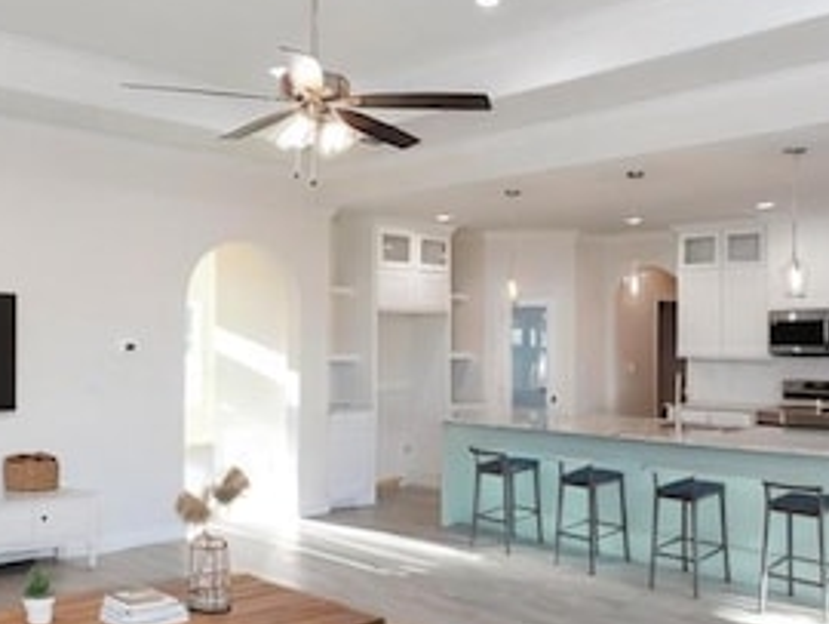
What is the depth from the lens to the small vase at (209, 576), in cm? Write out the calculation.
Edge pixels: (209, 529), (207, 614)
Physical span across the view ~ 35.6 cm
Apparent span = sqrt((209 - 207)**2 + (614 - 529)**2) = 85 px
Focal length ~ 970 px
Distance from the camera = focal length * physical span / apparent span = 970 * 35.6 / 85 = 406.3 cm
